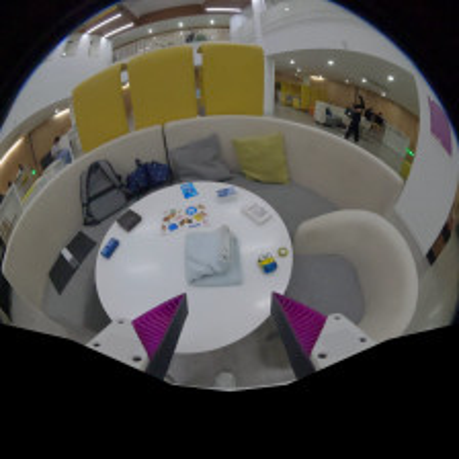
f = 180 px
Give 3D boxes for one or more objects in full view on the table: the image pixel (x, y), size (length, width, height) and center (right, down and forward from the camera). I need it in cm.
light blue folded cloth: [212, 259], [21.6, 19.2, 5.3], [-6.0, 8.4, 60.7] cm

